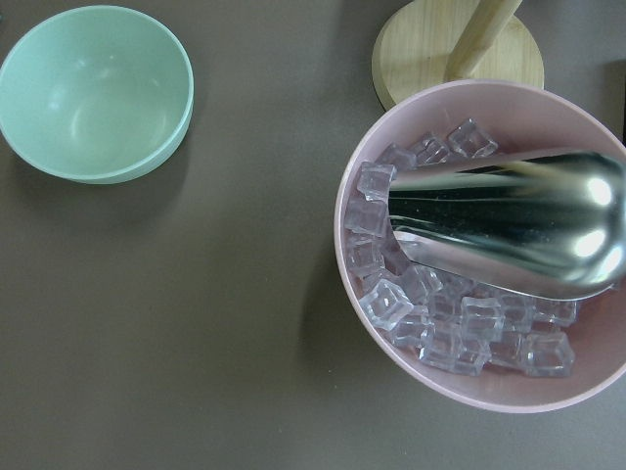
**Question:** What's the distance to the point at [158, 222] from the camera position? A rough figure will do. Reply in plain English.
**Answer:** The camera is separated from the point at [158, 222] by 349 mm.

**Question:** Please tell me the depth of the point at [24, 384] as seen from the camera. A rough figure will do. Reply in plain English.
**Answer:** The z-distance from the camera to the point at [24, 384] is 317 mm.

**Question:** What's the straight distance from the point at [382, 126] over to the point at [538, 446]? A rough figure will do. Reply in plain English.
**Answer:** In the real scene, the point at [382, 126] and the point at [538, 446] are separated by 256 mm, point to point.

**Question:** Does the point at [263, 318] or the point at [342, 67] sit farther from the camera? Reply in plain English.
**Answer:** When the point at [263, 318] and the point at [342, 67] are compared by camera distance, the farther is the point at [342, 67].

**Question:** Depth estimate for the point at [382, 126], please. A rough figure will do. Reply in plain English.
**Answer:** The distance between the lens and the point at [382, 126] is 279 mm.

